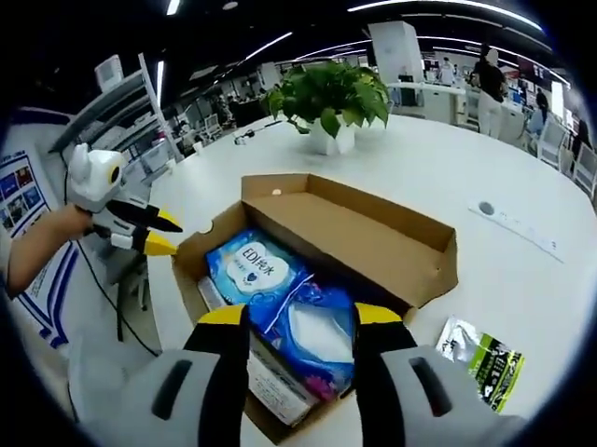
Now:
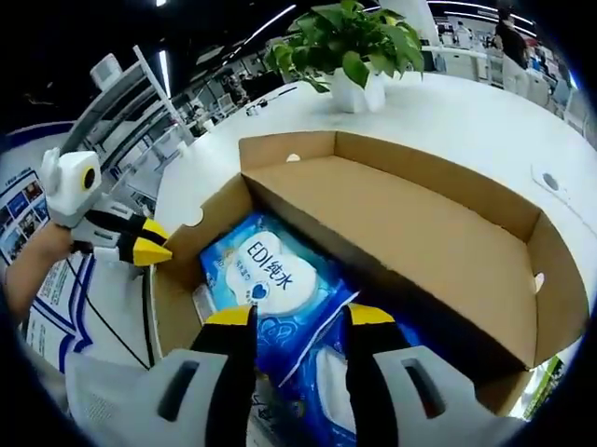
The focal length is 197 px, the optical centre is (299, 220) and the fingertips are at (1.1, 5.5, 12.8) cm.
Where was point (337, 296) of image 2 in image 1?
[300, 276]
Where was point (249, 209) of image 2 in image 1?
[244, 226]
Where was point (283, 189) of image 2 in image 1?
[271, 214]
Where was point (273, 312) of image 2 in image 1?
[261, 288]
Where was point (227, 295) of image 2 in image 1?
[227, 282]
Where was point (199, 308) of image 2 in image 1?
[203, 293]
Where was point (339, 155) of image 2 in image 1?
[309, 191]
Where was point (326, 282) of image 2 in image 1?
[295, 271]
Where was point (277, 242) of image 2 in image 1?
[263, 248]
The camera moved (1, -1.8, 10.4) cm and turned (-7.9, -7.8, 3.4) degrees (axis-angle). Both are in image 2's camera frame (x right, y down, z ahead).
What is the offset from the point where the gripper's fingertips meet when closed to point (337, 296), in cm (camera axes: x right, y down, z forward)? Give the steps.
In image 1: (300, 276)
Lens distortion: small
With the camera's turn undone = (300, 276) rotated by (7.9, 7.8, -3.4) degrees = (329, 247)
Disparity in y = 247 - 296 = -49 px
Pixels from centre = 247 - 220 = 27 px
Depth = (focal length × move down - pixels from centre × move ahead) / disparity = (197 × (-1.8) - 27 × 10.4) / (-49) = (-354.6 - 280.8) / (-49) = -635.4 / (-49) = 13.0 cm
Right of the camera ≈ 2.7 cm
Down from the camera ≈ 5.4 cm
Offset = (right, down, depth) - fingertips = (2.7, 5.4, 13.0) - (1.1, 5.5, 12.8) = (1.6, -0.1, 0.2) cm
If I closed now, would that point be between the fingertips? yes
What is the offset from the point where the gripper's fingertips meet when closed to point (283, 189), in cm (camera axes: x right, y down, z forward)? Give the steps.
In image 1: (271, 214)
Lens distortion: small
With the camera's turn undone = (271, 214) rotated by (7.9, 7.8, -3.4) degrees = (297, 188)
Disparity in x = 297 - 283 = 14 px
Pixels from centre = 297 - 299 = -2 px
Depth = (focal length × move right - pixels from centre × move ahead) / disparity = (197 × 1 - (-2) × 10.4) / 14 = (197 - (-20.8)) / 14 = 217.8 / 14 = 15.6 cm
Right of the camera = (x - centre x) × depth / focal length = (283 - 299) × 15.6 / 197 = -1.3 cm
Down from the camera = (y - centre y) × depth / focal length = (189 - 220) × 15.6 / 197 = -2.5 cm
Offset = (right, down, depth) - fingertips = (-1.3, -2.5, 15.6) - (1.1, 5.5, 12.8) = (-2.4, -8.0, 2.8) cm
If I closed now, would that point be between the fingertips? no
